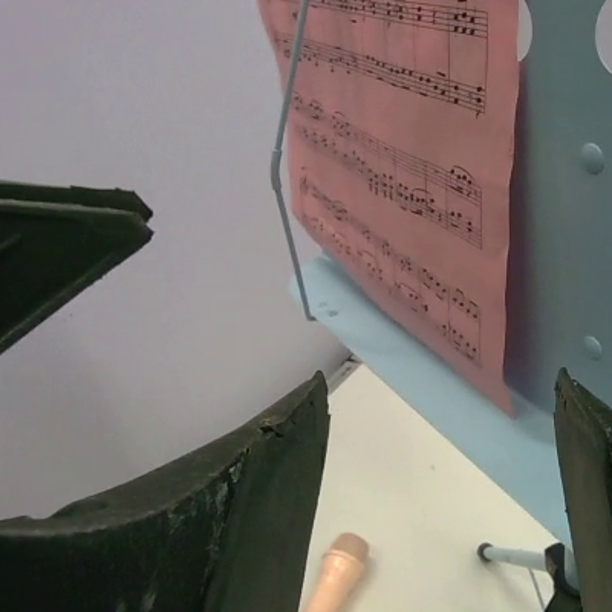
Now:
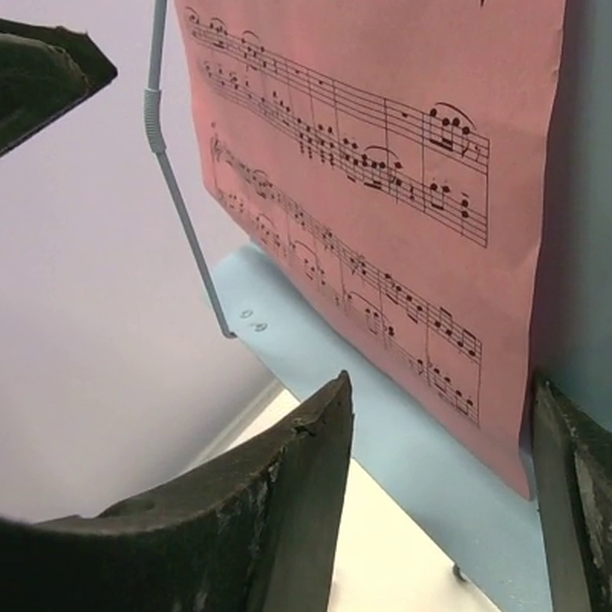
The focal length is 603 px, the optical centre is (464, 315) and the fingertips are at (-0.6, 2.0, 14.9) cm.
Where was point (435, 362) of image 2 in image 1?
[453, 326]
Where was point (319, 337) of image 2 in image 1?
[373, 318]
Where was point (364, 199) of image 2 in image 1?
[411, 221]
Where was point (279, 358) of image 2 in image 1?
[346, 334]
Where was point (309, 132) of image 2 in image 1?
[376, 178]
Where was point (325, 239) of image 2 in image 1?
[383, 248]
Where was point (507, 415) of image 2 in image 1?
[495, 355]
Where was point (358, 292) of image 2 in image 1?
[405, 283]
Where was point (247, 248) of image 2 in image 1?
[320, 259]
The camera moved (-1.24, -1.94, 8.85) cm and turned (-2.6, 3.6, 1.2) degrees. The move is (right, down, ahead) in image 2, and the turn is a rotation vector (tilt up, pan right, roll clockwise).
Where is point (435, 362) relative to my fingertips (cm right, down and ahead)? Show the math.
In image 1: (453, 326)
Lens distortion: small
With the camera's turn undone = (453, 326) rotated by (2.6, -3.6, -1.2) degrees = (415, 299)
Parallax in y = 299 - 362 = -63 px
Pixels from centre = 299 - 315 = -16 px
Depth = (focal length · move down - pixels from centre · move ahead) / parallax = (603 · (-1.94) - (-16) · 8.85) / (-63) = (-1169.82 - (-141.6)) / (-63) = -1028.22 / (-63) = 16.3 cm
Right of the camera = (x - centre x) · depth / focal length = (435 - 464) · 16.3 / 603 = -0.8 cm
Down from the camera = (y - centre y) · depth / focal length = (362 - 315) · 16.3 / 603 = 1.3 cm
From the fingertips = (right, down, depth) - fingertips = (-0.8, 1.3, 16.3) - (-0.6, 2.0, 14.9) = (-0.2, -0.7, 1.4) cm
Between the fingers? maybe
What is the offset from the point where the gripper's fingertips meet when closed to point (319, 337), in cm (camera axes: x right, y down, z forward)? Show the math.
In image 1: (373, 318)
Lens distortion: small
With the camera's turn undone = (373, 318) rotated by (2.6, -3.6, -1.2) degrees = (334, 293)
Parallax in y = 293 - 337 = -44 px
Pixels from centre = 293 - 315 = -22 px
Depth = (focal length · move down - pixels from centre · move ahead) / parallax = (603 · (-1.94) - (-22) · 8.85) / (-44) = (-1169.82 - (-194.7)) / (-44) = -975.12 / (-44) = 22.2 cm
Right of the camera = (x - centre x) · depth / focal length = (319 - 464) · 22.2 / 603 = -5.3 cm
Down from the camera = (y - centre y) · depth / focal length = (337 - 315) · 22.2 / 603 = 0.8 cm
From the fingertips = (right, down, depth) - fingertips = (-5.3, 0.8, 22.2) - (-0.6, 2.0, 14.9) = (-4.7, -1.2, 7.3) cm
Between the fingers? no
